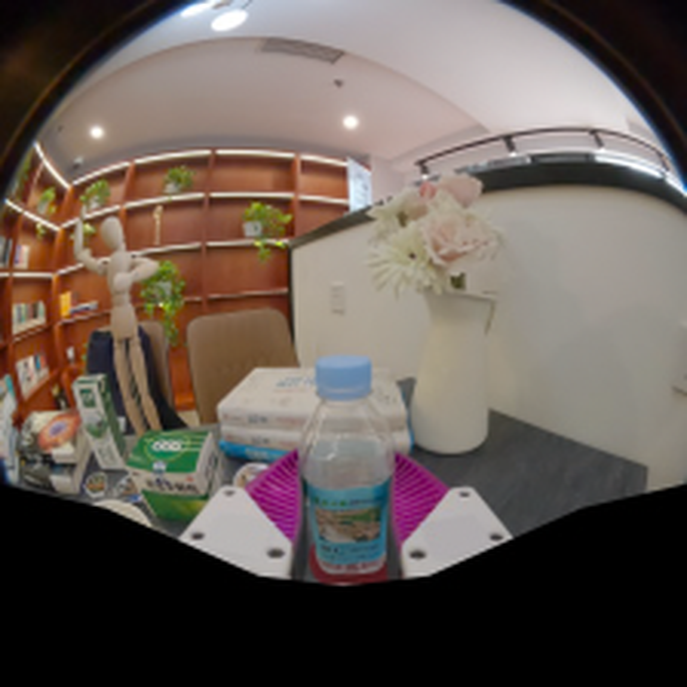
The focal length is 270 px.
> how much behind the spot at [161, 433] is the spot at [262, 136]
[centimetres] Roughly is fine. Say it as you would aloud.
one hundred fifty-three centimetres
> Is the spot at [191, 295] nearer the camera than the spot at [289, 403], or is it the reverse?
the spot at [289, 403]
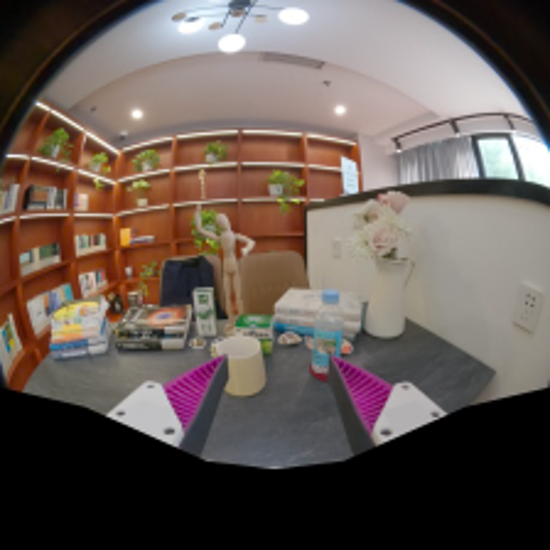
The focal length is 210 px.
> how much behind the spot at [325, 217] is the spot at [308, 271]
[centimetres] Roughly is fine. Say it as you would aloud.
thirty-three centimetres
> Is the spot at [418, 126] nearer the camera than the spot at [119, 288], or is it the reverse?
the spot at [418, 126]
